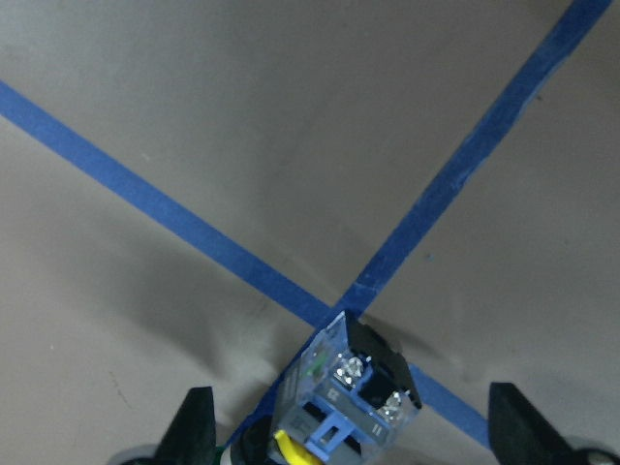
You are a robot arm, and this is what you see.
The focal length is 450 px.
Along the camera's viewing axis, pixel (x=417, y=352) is seven inches out.
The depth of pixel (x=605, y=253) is six inches.
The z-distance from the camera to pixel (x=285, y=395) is six inches.
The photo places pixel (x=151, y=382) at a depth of seven inches.
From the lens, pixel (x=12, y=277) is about six inches away.
